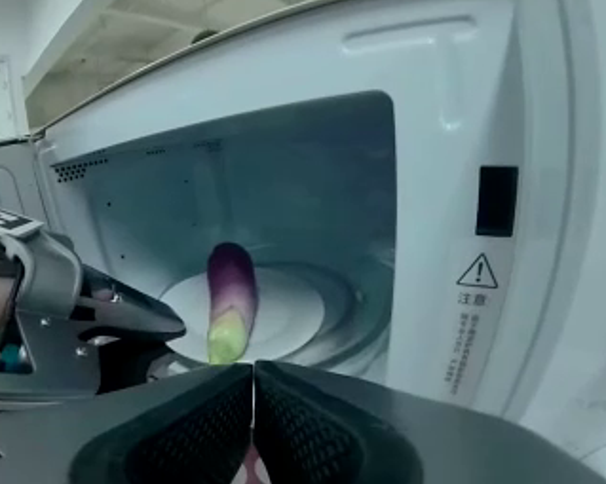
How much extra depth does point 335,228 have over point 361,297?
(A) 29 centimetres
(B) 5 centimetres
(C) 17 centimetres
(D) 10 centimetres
D
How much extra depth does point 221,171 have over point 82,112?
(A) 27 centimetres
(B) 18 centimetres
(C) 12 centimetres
A
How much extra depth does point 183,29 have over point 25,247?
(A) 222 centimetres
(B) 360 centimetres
B
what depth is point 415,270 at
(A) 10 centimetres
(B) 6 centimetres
A
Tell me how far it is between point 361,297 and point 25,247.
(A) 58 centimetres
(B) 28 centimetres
B
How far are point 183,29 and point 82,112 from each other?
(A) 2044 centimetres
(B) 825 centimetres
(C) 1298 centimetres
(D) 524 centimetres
D
